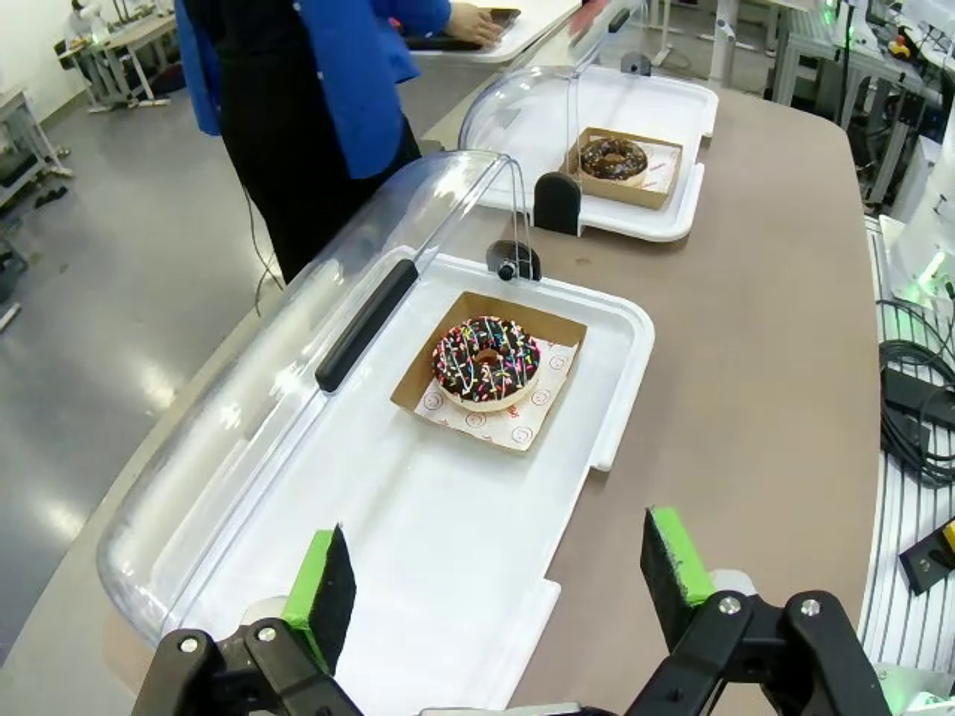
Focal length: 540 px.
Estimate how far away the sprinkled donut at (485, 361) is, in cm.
46.9
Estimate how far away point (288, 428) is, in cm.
26.5
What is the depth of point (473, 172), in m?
0.395
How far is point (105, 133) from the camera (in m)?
3.345
